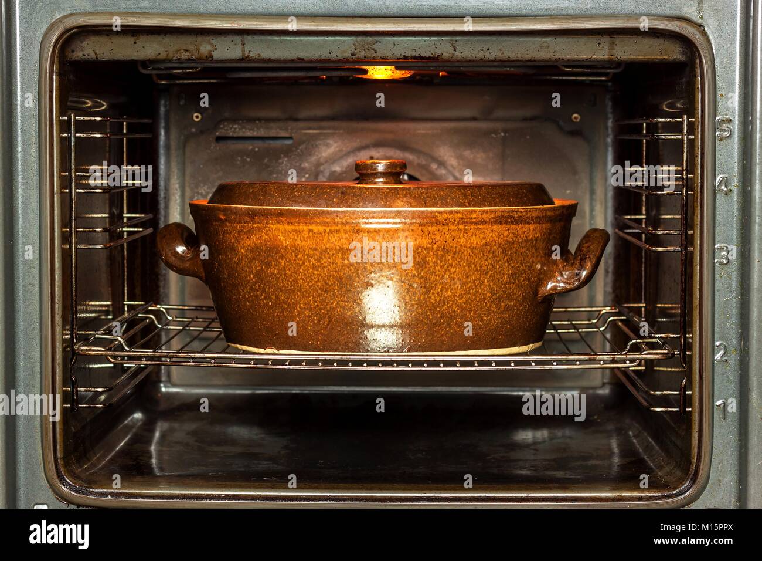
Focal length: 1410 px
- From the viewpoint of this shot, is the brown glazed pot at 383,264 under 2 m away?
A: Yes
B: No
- A: Yes
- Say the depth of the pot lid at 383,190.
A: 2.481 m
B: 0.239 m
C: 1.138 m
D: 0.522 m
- C: 1.138 m
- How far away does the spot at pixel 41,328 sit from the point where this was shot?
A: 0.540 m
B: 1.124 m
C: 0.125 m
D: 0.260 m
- B: 1.124 m
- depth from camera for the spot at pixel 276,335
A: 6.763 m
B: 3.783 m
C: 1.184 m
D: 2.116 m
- C: 1.184 m
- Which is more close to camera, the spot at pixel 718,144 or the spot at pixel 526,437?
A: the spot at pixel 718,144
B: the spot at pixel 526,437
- A: the spot at pixel 718,144
